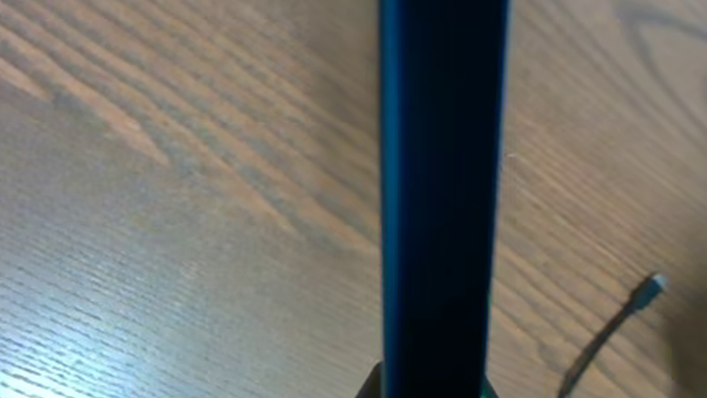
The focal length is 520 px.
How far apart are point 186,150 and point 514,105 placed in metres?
0.197

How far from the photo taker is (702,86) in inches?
14.53

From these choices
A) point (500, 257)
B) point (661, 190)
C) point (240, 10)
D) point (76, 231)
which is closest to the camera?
point (76, 231)

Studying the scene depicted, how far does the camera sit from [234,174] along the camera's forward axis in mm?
284

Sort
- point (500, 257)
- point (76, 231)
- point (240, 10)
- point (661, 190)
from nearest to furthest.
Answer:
point (76, 231)
point (240, 10)
point (500, 257)
point (661, 190)

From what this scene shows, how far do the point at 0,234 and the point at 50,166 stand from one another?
0.121 ft

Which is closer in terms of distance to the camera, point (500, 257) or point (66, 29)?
point (66, 29)

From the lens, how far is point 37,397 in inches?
10.10

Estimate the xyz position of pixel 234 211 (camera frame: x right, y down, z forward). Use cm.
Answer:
(-6.1, 0.7, 28.2)

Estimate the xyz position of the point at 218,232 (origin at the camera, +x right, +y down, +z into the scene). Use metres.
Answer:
(-0.068, 0.018, 0.280)

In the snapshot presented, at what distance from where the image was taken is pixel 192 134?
280 millimetres

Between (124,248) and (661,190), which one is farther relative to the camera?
(661,190)

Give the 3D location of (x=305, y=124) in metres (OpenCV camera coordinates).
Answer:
(-0.025, -0.041, 0.294)

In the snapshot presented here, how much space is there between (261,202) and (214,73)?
0.234ft

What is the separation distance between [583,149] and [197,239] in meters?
0.248

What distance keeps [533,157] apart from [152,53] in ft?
0.747

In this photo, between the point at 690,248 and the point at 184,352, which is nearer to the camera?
the point at 184,352

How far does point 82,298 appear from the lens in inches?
10.38

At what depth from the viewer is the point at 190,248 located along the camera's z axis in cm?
27.6

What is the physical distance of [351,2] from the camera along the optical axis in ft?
1.001

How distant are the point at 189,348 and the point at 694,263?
34.5cm

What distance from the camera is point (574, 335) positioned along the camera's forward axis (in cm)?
32.7

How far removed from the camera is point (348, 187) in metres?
0.298
